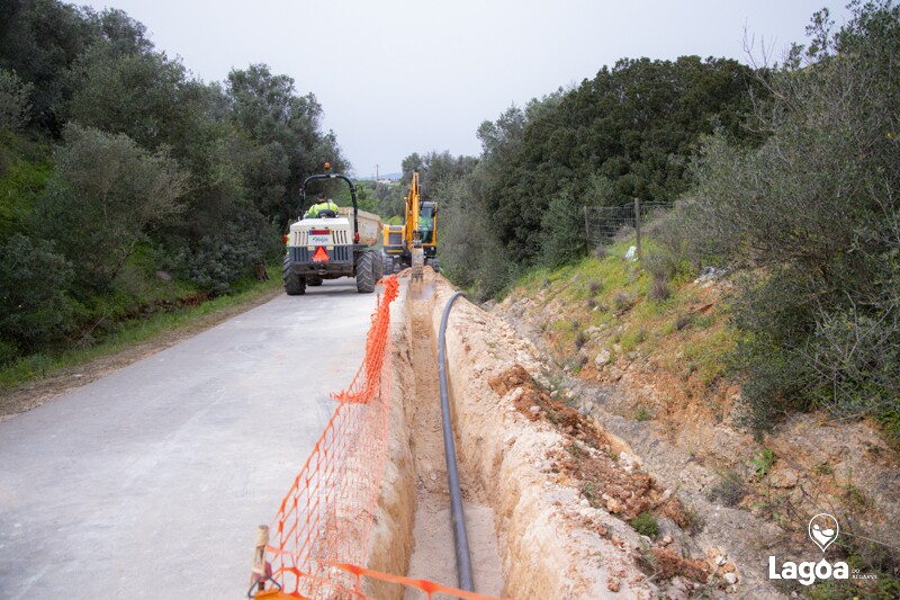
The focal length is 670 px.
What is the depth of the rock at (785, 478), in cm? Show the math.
Endpoints: (769, 478), (799, 478)
Real size ~ 31.0 cm
Size in pixels = 799 - 769 = 30 px
Distance = focal length * real size / size in pixels = 670 * 31.0 / 30 = 692.3 cm
